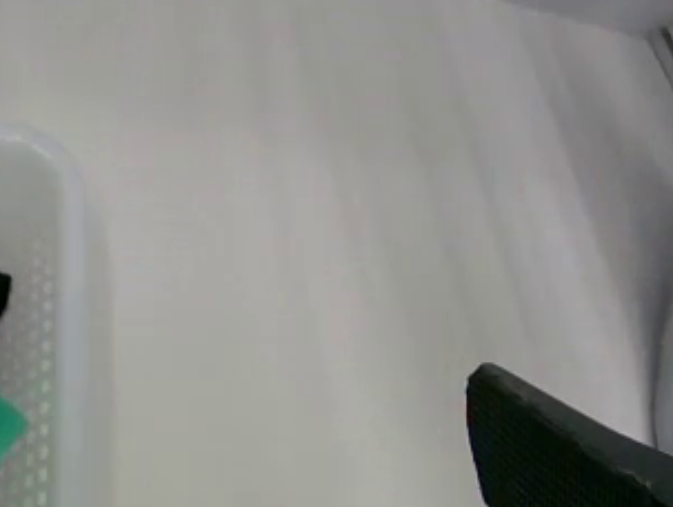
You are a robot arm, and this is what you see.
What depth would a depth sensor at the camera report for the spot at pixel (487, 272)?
Close to 28.2 in.
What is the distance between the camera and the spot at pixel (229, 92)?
Maybe 26.3 in.
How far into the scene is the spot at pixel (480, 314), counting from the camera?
27.1 in, roughly.
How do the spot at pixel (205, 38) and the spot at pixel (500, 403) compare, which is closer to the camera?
The spot at pixel (500, 403), it seems.
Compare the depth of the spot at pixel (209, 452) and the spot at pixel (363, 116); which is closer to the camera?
The spot at pixel (209, 452) is nearer the lens.
